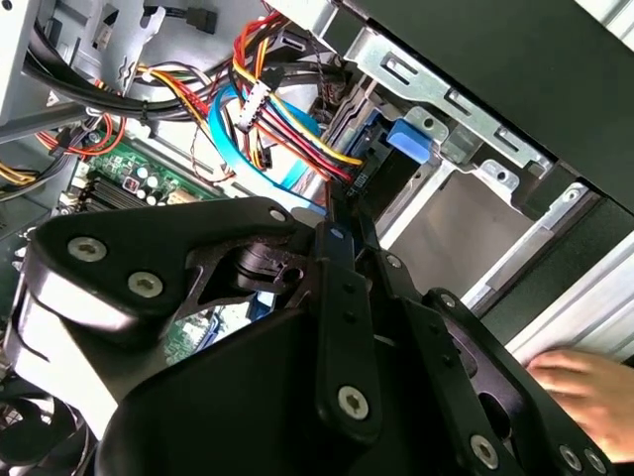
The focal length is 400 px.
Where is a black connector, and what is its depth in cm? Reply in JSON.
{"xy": [201, 19], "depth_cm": 26.6}
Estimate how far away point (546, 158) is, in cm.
13.8
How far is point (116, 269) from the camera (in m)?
0.070
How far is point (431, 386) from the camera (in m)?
0.077
